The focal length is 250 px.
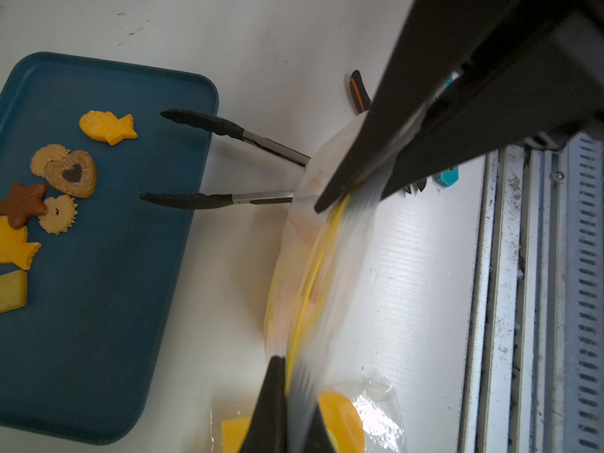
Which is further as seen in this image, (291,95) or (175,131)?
(291,95)

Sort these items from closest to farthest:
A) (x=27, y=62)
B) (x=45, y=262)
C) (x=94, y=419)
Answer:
1. (x=94, y=419)
2. (x=45, y=262)
3. (x=27, y=62)

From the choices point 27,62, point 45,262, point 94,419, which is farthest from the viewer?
point 27,62

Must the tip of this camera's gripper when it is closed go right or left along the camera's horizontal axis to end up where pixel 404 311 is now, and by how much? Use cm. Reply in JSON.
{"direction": "right", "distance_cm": 11.1}

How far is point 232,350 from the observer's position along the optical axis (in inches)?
9.95

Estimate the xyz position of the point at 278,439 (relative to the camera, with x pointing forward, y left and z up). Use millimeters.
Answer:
(61, 6, -48)

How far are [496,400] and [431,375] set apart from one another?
0.06 metres

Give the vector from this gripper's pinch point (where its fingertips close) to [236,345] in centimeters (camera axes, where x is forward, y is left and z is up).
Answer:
(15.9, 6.1, -6.3)

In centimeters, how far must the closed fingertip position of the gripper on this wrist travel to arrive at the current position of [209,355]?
19.2

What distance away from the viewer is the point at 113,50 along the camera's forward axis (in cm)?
31.8

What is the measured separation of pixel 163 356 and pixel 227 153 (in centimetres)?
21.6

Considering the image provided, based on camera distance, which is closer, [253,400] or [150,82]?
[253,400]

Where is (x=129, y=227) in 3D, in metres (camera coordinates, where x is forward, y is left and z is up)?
(0.268, 0.191, -0.001)

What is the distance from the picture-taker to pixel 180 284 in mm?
263

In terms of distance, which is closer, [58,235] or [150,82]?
[58,235]

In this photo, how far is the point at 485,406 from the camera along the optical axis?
256 millimetres

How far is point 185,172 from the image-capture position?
285 millimetres

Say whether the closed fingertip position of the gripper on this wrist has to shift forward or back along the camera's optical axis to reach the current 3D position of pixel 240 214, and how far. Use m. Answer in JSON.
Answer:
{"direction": "forward", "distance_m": 0.186}

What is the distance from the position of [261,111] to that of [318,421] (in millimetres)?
309

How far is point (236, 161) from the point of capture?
0.29 metres

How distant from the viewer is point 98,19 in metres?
0.33

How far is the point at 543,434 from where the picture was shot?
252 mm

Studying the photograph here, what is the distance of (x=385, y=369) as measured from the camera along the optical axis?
0.845 ft

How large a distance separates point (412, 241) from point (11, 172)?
1.529 ft

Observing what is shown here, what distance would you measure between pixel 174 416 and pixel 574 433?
378mm

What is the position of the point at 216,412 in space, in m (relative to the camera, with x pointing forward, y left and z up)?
(0.241, 0.083, -0.168)

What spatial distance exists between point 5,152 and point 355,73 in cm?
42.6
